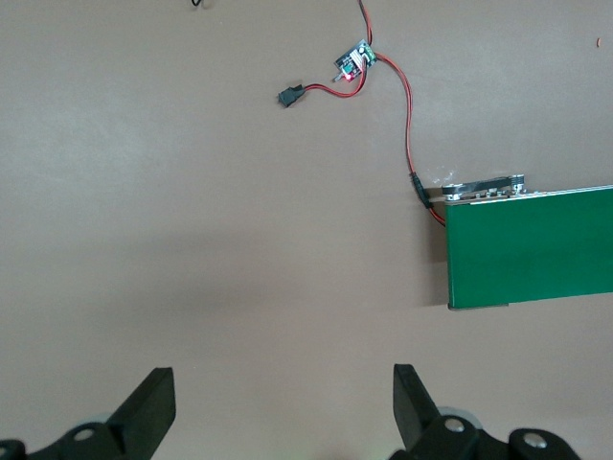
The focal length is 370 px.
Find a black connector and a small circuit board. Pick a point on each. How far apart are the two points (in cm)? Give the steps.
Black connector: at (288, 96), depth ≈ 52.6 cm
Small circuit board: at (350, 64), depth ≈ 51.9 cm
Offset across the image ≈ 9.6 cm
Depth offset = 52.6 − 51.9 = 0.7 cm
Straight-line distance = √(offset across the image² + depth offset²) = √(9.6² + 0.7²) = 9.6 cm
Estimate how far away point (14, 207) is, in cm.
57.9
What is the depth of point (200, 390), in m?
0.64
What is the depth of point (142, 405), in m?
0.12
